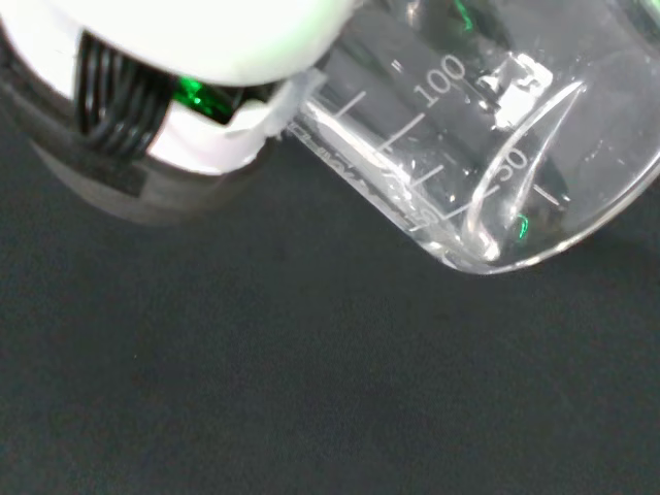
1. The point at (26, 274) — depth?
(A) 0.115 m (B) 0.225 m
(B) 0.225 m
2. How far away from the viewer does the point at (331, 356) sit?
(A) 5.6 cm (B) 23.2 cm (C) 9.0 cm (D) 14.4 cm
(B) 23.2 cm
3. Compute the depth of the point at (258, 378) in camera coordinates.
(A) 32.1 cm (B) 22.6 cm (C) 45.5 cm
(B) 22.6 cm
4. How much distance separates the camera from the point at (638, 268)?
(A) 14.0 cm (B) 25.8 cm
(B) 25.8 cm
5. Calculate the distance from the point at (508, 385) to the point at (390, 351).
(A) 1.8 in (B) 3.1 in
(A) 1.8 in
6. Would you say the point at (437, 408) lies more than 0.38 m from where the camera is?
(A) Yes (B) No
(B) No
